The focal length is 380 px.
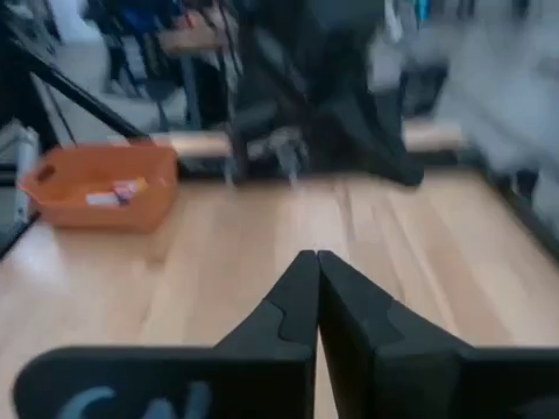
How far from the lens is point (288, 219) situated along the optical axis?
562 mm

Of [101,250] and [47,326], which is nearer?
[47,326]

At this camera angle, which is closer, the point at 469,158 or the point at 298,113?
the point at 298,113

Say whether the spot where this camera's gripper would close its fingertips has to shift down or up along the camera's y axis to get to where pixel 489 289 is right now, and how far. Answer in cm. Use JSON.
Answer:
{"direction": "down", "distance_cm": 7.2}

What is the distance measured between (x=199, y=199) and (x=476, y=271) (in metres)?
0.410

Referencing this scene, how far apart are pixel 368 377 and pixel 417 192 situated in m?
0.584

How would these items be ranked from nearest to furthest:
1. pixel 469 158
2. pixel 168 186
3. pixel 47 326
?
pixel 47 326, pixel 168 186, pixel 469 158

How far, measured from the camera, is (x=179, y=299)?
0.439 m

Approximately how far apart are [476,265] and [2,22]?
736 mm

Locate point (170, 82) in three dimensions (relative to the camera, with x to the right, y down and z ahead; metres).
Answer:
(-0.793, -0.929, 2.738)

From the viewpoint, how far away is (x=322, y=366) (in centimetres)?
36.4

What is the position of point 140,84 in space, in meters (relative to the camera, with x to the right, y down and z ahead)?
(-1.020, -0.918, 2.749)

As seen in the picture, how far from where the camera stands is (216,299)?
437 mm

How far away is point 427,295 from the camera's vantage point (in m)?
0.430

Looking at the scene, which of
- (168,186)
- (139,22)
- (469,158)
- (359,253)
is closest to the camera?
(359,253)

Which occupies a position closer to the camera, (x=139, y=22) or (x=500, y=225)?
(x=500, y=225)

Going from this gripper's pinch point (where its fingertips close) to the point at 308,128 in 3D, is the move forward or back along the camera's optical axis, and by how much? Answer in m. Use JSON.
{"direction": "forward", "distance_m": 0.179}

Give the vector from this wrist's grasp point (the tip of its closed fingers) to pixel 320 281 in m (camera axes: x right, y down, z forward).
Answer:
(0.001, -0.002, -0.019)

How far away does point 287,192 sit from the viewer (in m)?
0.624

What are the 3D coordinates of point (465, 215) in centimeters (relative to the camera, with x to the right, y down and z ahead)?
(26.8, 0.9, 54.8)

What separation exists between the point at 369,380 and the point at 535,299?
0.451 m

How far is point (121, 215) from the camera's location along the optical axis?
52.8cm

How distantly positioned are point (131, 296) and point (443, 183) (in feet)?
1.649

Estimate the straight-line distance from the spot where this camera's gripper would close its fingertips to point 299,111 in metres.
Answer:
0.202

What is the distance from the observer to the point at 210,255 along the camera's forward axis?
1.647ft

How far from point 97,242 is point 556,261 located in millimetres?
600

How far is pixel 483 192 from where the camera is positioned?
0.597 meters
